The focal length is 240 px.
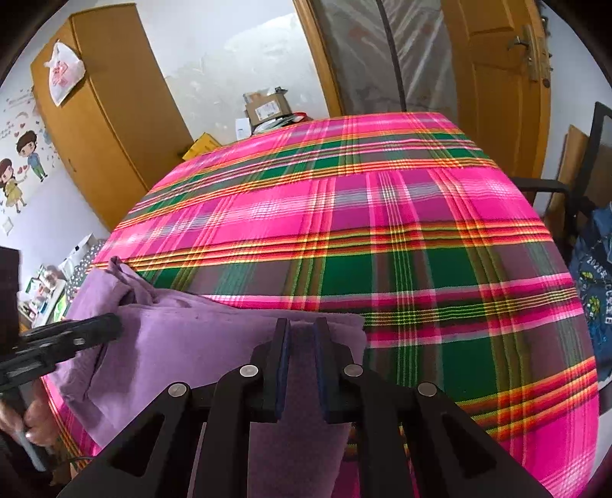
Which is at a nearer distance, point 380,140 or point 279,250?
point 279,250

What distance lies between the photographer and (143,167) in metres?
1.00

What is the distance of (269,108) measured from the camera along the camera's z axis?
3.426 feet

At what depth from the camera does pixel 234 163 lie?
42.6 cm

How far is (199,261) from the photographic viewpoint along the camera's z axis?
0.24 m

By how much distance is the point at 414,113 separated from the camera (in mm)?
406

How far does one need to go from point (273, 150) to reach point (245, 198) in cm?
17.3

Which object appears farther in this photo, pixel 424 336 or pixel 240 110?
pixel 240 110

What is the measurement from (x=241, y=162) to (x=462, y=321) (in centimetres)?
44.1

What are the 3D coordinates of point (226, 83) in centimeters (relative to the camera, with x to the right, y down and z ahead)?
(-46.8, -105.8, 103.6)

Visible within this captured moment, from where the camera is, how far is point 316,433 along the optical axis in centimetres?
8.9

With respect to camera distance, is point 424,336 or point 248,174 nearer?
point 424,336

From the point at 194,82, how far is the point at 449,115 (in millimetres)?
1681

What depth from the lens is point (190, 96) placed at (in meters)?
1.11

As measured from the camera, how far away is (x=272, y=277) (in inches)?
7.51

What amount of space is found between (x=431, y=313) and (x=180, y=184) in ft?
1.75

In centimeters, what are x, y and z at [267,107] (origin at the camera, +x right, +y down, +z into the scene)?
(-20.1, -82.2, 104.3)

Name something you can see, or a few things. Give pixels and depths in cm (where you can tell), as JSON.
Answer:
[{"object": "dark blue bag", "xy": [593, 291]}, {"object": "wooden door", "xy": [497, 77]}, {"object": "tall wooden wardrobe", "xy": [103, 115]}, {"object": "yellow packet", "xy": [203, 146], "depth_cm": 126.4}, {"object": "patchy white wall", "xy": [214, 58]}, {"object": "plastic bag", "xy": [63, 73]}]
